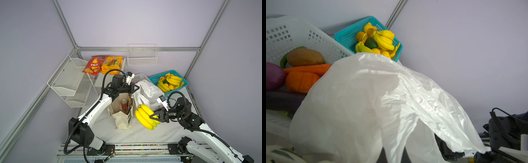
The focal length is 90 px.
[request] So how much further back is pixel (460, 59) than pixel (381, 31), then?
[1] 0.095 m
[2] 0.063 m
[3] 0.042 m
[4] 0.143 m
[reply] [1]
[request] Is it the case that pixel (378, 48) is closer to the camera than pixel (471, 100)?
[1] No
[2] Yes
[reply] [2]
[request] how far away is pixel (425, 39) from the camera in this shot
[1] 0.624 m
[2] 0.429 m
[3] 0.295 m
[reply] [1]
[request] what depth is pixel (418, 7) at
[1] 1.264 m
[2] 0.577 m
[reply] [2]
